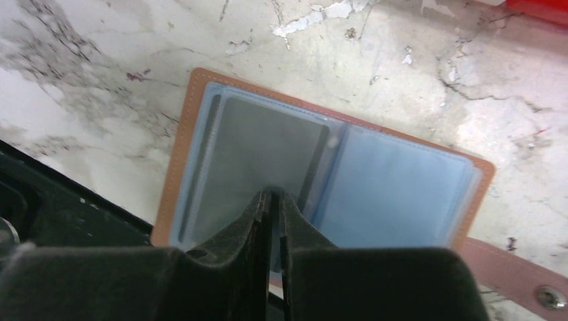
Seen from the camera, the brown strap @ (x=510, y=271) lies at a depth of 15.3 cm.
The depth of pixel (x=473, y=53) is 13.8 cm.
The marble table @ (x=402, y=60) lies at roughly 14.2 cm from the camera.
The holder @ (x=402, y=188) has a depth from the camera of 15.0 cm.
In the real scene, pixel (x=118, y=25) and the holder @ (x=402, y=188) are separated by 17.5 cm, point to point.
Ranking pixel (x=518, y=69) and pixel (x=18, y=210) by depth, the farther comes out as pixel (x=18, y=210).
